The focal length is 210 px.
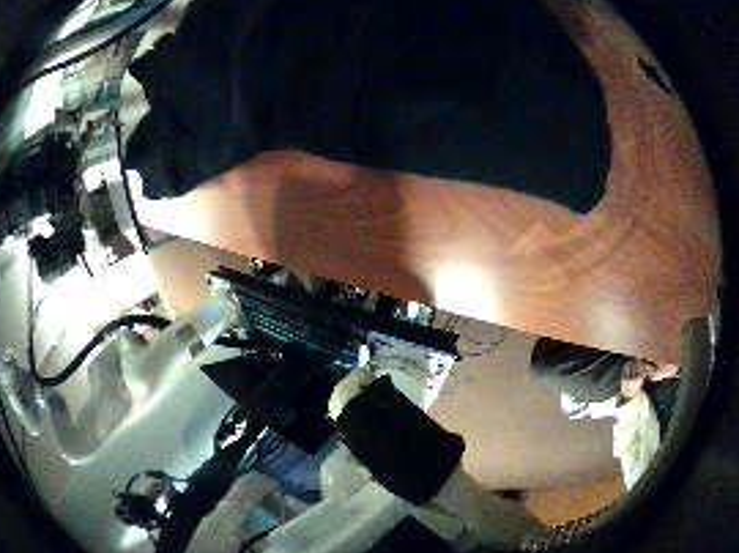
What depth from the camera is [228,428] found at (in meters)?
0.25

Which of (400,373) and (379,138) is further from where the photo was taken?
(400,373)

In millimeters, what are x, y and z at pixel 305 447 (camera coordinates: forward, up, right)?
(284, -300, -102)

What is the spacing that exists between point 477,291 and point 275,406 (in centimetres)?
40.9

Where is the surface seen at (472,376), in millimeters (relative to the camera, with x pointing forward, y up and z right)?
(1213, -647, 682)

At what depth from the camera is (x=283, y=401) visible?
36.1cm

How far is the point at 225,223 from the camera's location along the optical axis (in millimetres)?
245

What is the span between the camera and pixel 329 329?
35.0 centimetres

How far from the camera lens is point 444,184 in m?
0.13

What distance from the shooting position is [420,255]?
0.17 m

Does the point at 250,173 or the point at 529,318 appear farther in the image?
the point at 250,173

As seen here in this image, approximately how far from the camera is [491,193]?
0.12m

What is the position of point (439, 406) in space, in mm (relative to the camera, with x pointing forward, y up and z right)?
(1489, -1050, 590)

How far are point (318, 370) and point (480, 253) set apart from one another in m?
0.42

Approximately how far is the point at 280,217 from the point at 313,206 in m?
0.05

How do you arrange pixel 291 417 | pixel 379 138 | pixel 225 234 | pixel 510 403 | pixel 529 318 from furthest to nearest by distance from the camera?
pixel 510 403 > pixel 291 417 > pixel 225 234 > pixel 529 318 > pixel 379 138

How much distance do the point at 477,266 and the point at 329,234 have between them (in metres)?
0.13

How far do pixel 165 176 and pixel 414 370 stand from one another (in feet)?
1.48

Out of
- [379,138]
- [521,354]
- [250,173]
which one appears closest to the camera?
[379,138]

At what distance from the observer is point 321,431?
0.34 meters

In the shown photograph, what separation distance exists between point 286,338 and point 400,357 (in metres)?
0.27

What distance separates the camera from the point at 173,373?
0.992 ft
